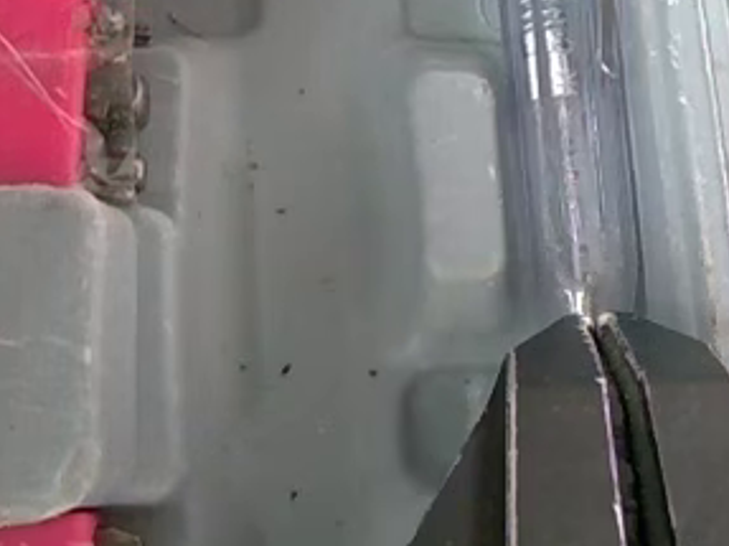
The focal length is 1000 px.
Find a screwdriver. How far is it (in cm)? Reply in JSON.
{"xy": [562, 113], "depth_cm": 11.0}
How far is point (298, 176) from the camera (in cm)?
11.1
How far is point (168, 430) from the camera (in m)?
0.10
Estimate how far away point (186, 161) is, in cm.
10.8
